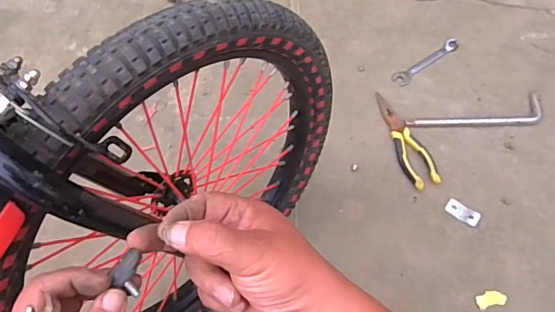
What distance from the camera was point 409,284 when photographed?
78.5 centimetres

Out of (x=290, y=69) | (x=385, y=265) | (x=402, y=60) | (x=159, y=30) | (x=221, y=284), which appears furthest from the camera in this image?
(x=402, y=60)

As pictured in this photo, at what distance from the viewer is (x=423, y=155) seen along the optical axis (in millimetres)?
827

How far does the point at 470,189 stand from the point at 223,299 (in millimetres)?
641

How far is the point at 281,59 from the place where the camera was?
51.1cm

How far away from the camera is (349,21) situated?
95.0 centimetres

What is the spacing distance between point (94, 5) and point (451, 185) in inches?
31.33

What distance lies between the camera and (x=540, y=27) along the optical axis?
96.7cm

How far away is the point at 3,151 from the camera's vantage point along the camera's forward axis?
28.8 cm

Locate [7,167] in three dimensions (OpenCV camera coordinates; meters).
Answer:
(-0.178, 0.008, 0.290)

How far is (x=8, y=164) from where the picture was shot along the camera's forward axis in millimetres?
290

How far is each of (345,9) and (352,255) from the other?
50.0cm

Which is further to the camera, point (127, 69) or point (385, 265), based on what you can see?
point (385, 265)

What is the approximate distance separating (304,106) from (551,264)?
0.492 metres

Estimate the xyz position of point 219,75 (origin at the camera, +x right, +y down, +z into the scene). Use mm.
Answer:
(-115, -156, 871)

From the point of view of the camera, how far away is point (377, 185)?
0.815 m

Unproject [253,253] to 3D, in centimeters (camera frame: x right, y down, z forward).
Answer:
(-1.6, 5.9, 29.5)

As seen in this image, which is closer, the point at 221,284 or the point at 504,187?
the point at 221,284

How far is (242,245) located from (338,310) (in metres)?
0.071

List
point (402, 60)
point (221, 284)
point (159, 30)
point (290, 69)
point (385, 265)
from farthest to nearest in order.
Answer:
point (402, 60)
point (385, 265)
point (290, 69)
point (159, 30)
point (221, 284)

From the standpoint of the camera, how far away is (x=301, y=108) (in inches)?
24.97

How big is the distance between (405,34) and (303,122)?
0.418 m

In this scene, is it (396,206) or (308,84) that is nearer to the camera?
(308,84)
